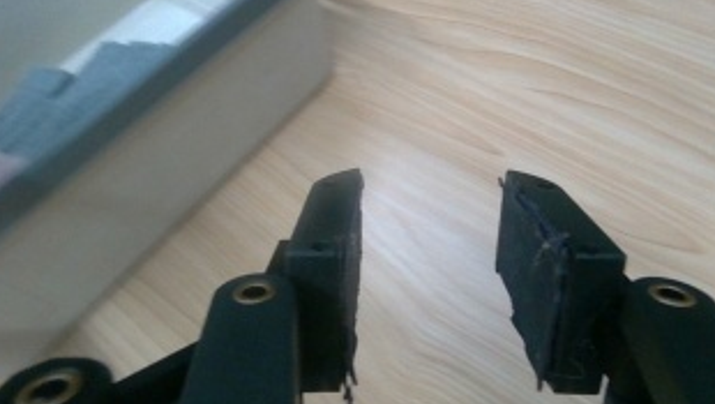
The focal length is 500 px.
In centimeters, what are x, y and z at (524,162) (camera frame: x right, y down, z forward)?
(8.4, -2.0, 24.8)

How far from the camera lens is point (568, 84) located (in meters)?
0.267

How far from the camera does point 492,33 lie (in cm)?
29.7

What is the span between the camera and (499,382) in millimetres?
198

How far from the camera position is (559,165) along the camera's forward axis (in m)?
0.243

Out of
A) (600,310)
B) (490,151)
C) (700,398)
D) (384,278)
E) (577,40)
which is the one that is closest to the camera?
(700,398)

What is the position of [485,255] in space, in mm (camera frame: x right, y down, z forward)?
(58, 24, 227)

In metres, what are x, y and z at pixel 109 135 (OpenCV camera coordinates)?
(-0.095, -0.026, 0.197)

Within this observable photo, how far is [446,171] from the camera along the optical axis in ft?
0.831

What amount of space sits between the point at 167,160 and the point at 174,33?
157mm

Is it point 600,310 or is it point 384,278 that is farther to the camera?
point 384,278

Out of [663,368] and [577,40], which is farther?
[577,40]

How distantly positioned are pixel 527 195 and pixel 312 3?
0.194 m

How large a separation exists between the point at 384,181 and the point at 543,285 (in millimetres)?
179

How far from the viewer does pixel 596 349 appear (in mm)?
77

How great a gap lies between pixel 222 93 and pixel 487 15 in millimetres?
174

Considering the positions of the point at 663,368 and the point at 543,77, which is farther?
the point at 543,77

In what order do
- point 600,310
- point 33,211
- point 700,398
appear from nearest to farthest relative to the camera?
point 700,398
point 600,310
point 33,211

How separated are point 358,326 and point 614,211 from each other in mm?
128

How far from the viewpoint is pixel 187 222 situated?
0.873 ft

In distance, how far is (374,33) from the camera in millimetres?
316

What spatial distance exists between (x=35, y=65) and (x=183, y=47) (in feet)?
0.654

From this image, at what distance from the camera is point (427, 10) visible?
1.042 feet
